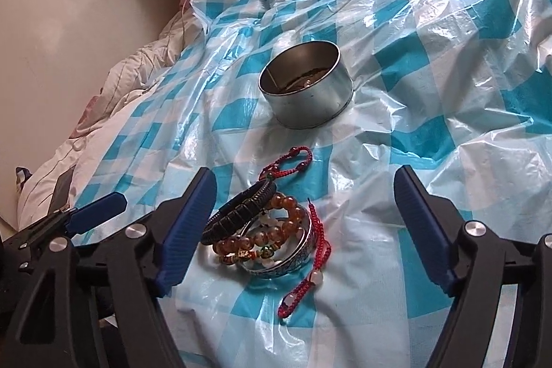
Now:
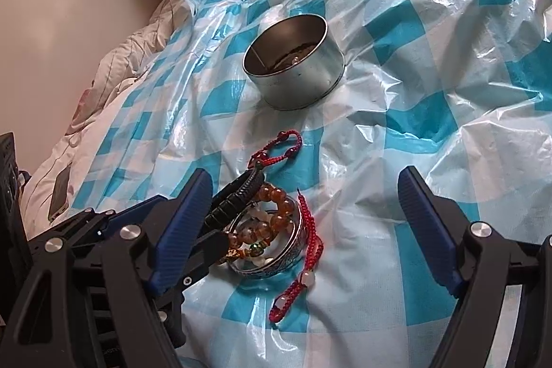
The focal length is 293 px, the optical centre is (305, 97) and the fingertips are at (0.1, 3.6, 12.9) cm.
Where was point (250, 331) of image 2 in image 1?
[258, 326]
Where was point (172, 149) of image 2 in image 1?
[182, 159]
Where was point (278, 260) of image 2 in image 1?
[288, 261]
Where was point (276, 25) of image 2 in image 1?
[290, 50]
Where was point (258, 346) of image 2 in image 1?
[266, 340]
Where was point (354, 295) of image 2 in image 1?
[359, 292]
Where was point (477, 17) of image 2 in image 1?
[477, 49]
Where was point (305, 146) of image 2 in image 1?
[314, 161]
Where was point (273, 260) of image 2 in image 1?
[283, 261]
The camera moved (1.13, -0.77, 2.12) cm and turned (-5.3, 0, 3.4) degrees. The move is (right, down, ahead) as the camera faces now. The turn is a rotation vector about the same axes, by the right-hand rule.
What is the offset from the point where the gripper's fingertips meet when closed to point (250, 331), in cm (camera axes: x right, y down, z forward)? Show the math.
In image 1: (258, 326)
Lens distortion: too large to triangulate
Estimated depth ≈ 12.7 cm
Right of the camera ≈ -3.2 cm
Down from the camera ≈ 13.5 cm
From the fingertips = (right, down, depth) − fingertips = (-3.2, 13.5, 12.7) − (0.1, 3.6, 12.9) = (-3.3, 9.9, -0.2) cm
Is that point where the fingertips would close? no
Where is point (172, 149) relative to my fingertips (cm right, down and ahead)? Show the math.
In image 1: (182, 159)
Lens distortion: too large to triangulate
Estimated depth ≈ 33.2 cm
Right of the camera ≈ -16.4 cm
Down from the camera ≈ 6.4 cm
From the fingertips = (right, down, depth) − fingertips = (-16.4, 6.4, 33.2) − (0.1, 3.6, 12.9) = (-16.5, 2.8, 20.3) cm
Is that point where the fingertips would close? no
